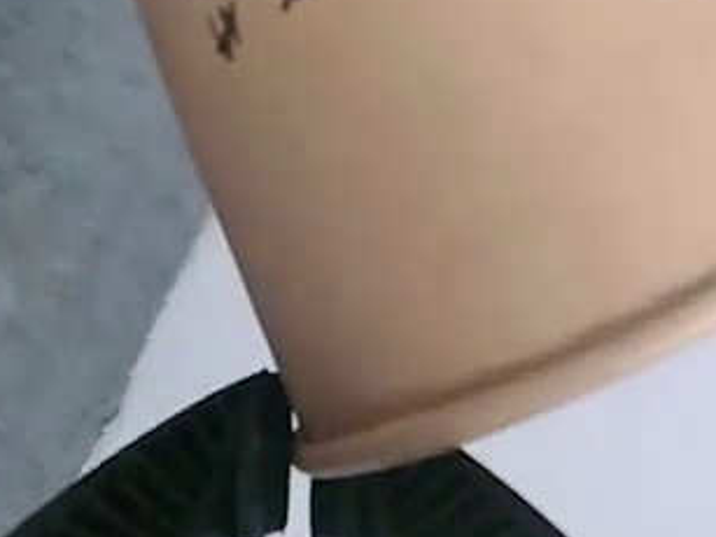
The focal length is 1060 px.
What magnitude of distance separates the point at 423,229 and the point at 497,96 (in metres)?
0.01

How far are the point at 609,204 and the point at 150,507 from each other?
2.03 inches

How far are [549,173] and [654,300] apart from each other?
0.048 feet

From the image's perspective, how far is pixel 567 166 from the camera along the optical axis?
9.8 cm

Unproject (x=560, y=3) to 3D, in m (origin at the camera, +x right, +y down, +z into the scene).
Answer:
(0.019, -0.025, 0.098)

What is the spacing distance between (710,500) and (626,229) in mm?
363

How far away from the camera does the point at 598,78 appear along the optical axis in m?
0.10

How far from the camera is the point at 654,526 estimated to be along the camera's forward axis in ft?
1.42

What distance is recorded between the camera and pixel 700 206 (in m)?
0.10

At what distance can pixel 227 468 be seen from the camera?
112mm

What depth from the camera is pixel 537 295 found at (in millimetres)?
99

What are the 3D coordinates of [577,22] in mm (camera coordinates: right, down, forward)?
(20, -23, 98)

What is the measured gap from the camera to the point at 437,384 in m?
0.10

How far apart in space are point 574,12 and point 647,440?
0.36 m

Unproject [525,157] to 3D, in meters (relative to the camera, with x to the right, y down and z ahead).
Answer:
(0.016, -0.010, 0.098)

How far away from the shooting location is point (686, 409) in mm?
431

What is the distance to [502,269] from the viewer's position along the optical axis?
0.10 meters

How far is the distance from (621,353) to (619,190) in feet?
0.05
